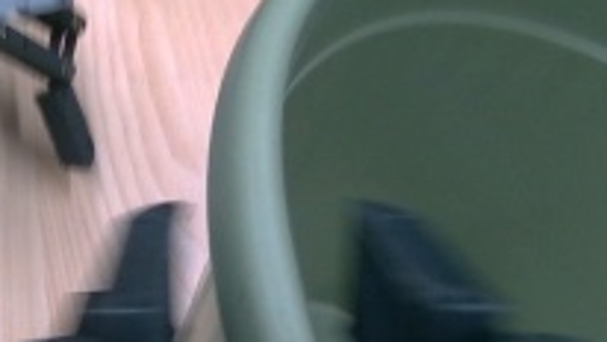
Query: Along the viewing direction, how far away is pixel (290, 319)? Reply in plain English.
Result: The image puts pixel (290, 319) at a depth of 6.8 cm.
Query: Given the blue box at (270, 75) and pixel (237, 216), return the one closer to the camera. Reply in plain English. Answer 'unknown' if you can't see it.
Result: unknown
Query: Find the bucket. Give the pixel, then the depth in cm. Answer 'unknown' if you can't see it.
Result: (543, 145), 23.7 cm
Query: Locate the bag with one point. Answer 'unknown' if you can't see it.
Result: unknown
